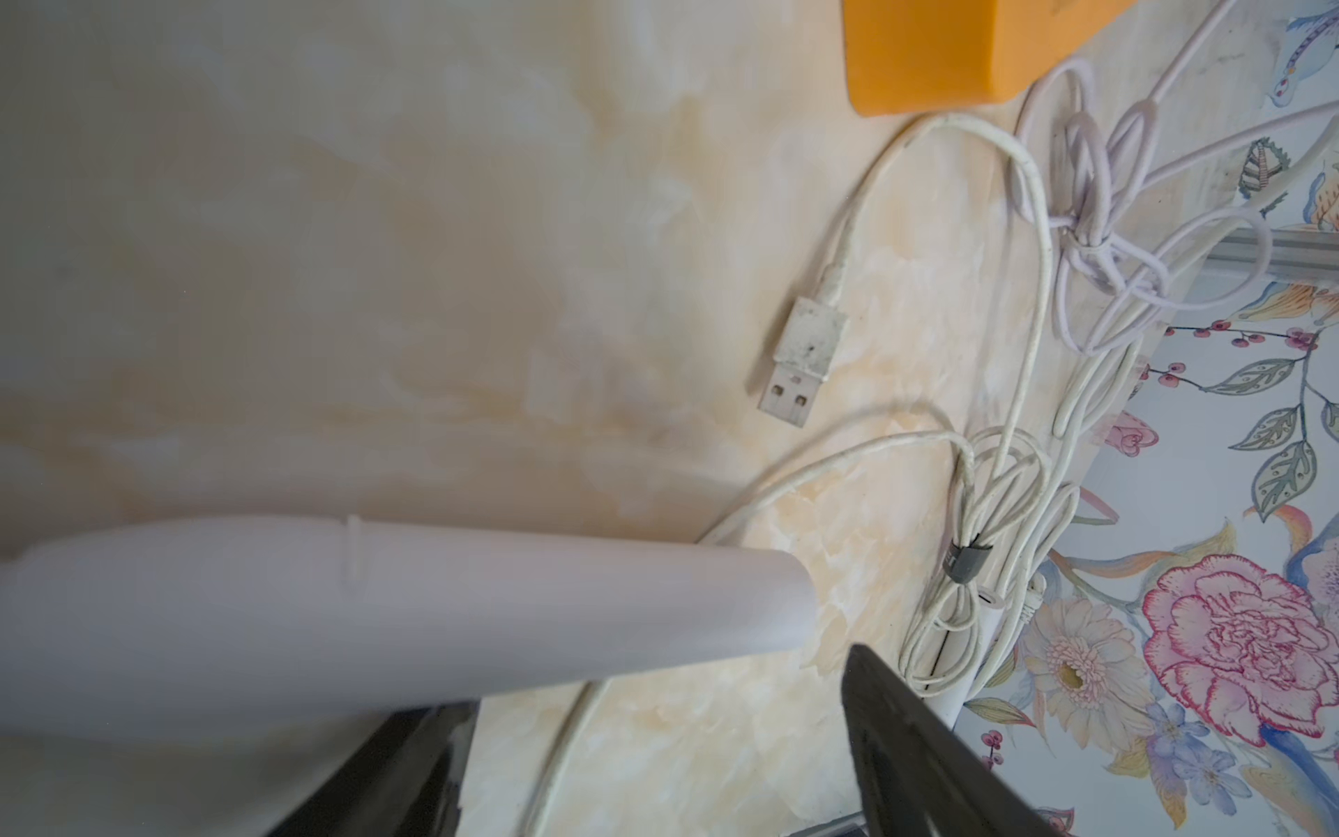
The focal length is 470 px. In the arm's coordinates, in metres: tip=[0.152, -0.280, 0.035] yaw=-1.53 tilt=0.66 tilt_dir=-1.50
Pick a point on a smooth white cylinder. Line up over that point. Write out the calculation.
Smooth white cylinder: at (361, 602)
Where the gripper would land: (663, 673)
Offset right in the image ≈ -0.042 m
Offset up in the image ≈ 0.039 m
Image right, in the arm's axes = (cos(yaw), sin(yaw)) = (cos(-1.53), sin(-1.53)) = (0.041, -0.999)
Image up, in the arm's axes = (-sin(yaw), cos(yaw)) = (0.999, 0.041)
Move = offset right * image right + offset up * image up = -0.042 * (0.041, -0.999) + 0.039 * (0.999, 0.041) = (0.037, 0.044) m
New position = tip + move = (0.152, -0.280) + (0.037, 0.044) = (0.189, -0.236) m
Distance to move = sqrt(0.037^2 + 0.044^2) = 0.057 m
Already lined up (within 0.02 m)? 0.057 >= 0.02, so no
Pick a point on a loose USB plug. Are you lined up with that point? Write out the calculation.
Loose USB plug: at (804, 361)
Where the gripper would land: (663, 673)
Offset right in the image ≈ 0.054 m
Offset up in the image ≈ 0.047 m
Image right, in the arm's axes = (cos(yaw), sin(yaw)) = (cos(-1.53), sin(-1.53)) = (0.041, -0.999)
Image up, in the arm's axes = (-sin(yaw), cos(yaw)) = (0.999, 0.041)
Move = offset right * image right + offset up * image up = 0.054 * (0.041, -0.999) + 0.047 * (0.999, 0.041) = (0.049, -0.052) m
New position = tip + move = (0.152, -0.280) + (0.049, -0.052) = (0.201, -0.332) m
Distance to move = sqrt(0.049^2 + (-0.052)^2) = 0.071 m
Lined up (within 0.02 m)? 0.071 >= 0.02, so no
